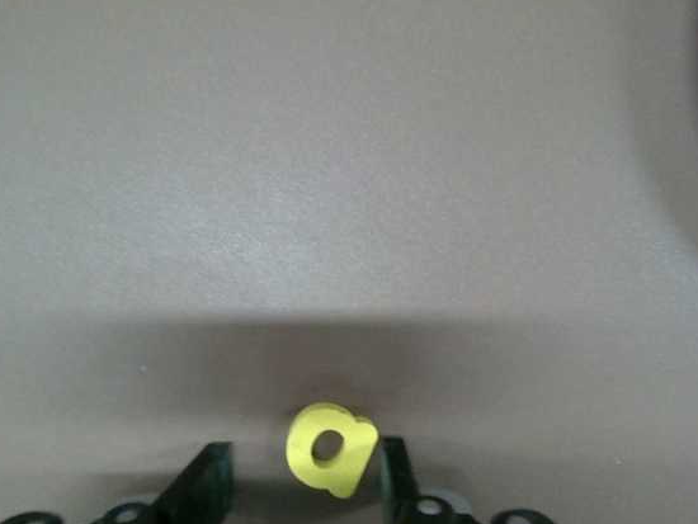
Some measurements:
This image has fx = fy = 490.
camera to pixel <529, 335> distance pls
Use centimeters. 16.3 cm
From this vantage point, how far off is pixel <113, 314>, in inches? 5.8 in
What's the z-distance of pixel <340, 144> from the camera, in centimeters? 16.1 cm
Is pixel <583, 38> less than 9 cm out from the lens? No
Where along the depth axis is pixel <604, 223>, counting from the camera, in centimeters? 16.9 cm
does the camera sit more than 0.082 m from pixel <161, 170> Yes
